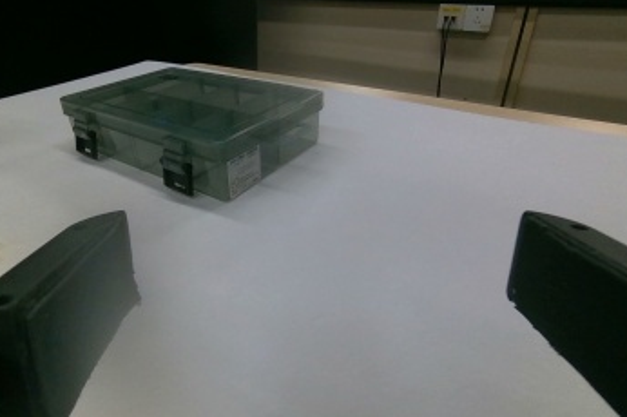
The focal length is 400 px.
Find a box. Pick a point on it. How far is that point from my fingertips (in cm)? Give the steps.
Where the fingertips would meet: at (315, 222), depth: about 11.2 cm
Box: at (209, 129), depth: about 26.7 cm
Ahead = object depth - fingertip depth = 26.7 - 11.2 = 15.5 cm
Right of the fingertips: about -6.0 cm
Down from the fingertips: about -5.3 cm
Distance = sqrt(ahead^2 + right^2 + down^2) = sqrt(15.5^2 + (-6.0)^2 + (-5.3)^2) = 17.4 cm
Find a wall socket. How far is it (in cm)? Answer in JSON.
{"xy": [470, 15], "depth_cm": 129.8}
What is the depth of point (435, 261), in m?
0.217
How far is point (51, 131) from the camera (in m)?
0.408
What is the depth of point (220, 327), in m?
0.183
